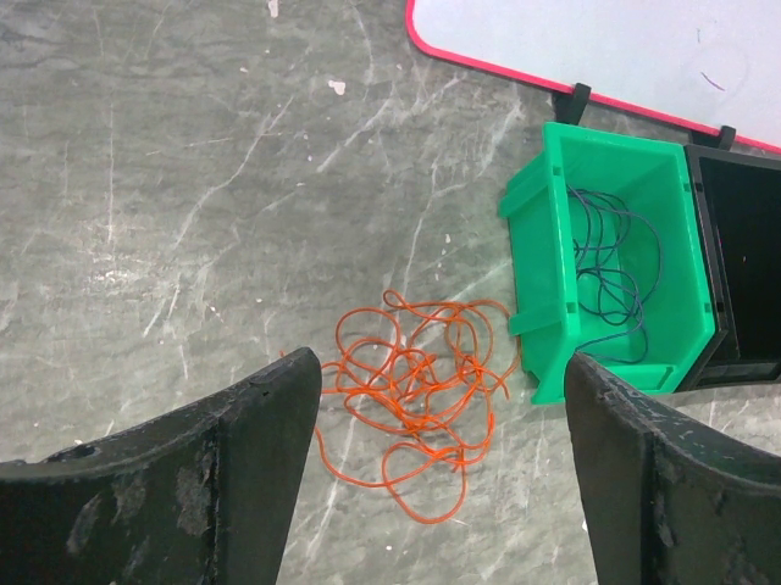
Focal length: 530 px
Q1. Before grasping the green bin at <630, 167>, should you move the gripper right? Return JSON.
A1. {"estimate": true}

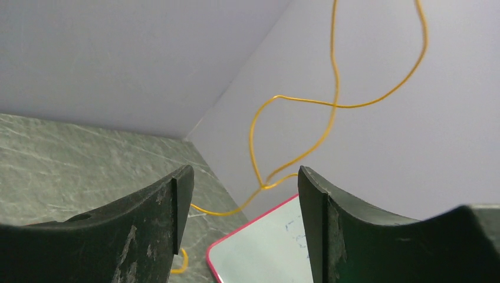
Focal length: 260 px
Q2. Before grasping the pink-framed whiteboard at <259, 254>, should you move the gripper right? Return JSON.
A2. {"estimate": true}

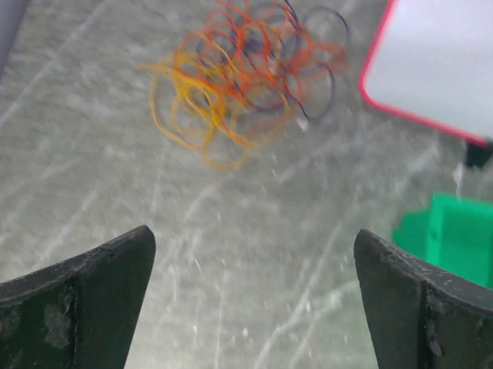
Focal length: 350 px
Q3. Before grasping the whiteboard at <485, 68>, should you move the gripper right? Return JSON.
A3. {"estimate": true}

